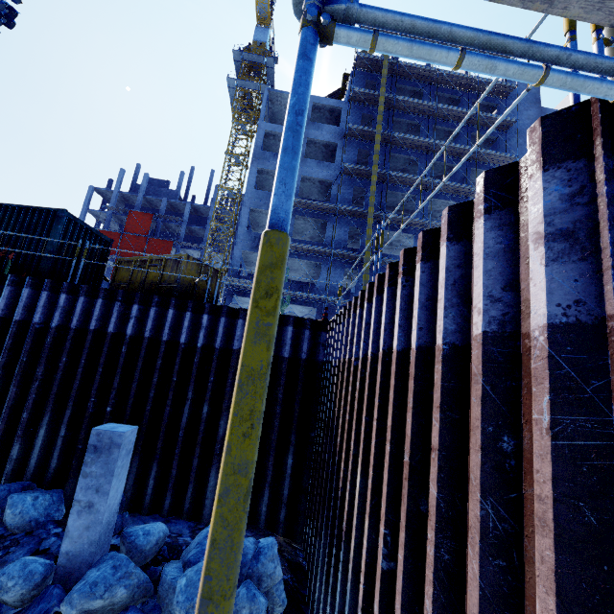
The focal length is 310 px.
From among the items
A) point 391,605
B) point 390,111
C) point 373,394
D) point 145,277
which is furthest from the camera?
point 390,111

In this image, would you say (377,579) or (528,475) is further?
(377,579)

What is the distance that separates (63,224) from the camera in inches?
402

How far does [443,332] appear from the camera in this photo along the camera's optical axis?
2.52 meters

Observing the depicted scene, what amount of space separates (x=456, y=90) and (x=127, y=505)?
41.1 meters

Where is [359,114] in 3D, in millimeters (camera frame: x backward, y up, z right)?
(-29734, 18630, 5064)

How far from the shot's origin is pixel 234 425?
851 millimetres

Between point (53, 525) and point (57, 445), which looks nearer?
point (53, 525)

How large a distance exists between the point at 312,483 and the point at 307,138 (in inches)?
1148

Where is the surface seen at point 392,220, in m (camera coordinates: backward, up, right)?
(-26.88, 7.60, 7.52)

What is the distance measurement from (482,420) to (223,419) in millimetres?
7744

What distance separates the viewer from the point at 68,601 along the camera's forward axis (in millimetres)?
4590

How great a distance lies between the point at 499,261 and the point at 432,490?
1.75 m

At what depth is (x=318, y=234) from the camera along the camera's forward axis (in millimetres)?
31312

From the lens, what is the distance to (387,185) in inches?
1041

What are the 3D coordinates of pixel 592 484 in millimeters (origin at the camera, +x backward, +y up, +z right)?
(-1294, -746, 1203)

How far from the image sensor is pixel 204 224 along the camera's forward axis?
55.6m

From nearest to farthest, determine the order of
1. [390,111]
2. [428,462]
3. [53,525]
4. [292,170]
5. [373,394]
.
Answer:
[292,170]
[428,462]
[373,394]
[53,525]
[390,111]

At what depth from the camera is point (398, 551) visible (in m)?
2.96

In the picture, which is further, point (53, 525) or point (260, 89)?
point (260, 89)

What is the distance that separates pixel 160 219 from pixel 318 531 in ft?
177

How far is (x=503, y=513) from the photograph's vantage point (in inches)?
67.9

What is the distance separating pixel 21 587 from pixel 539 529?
7903 mm
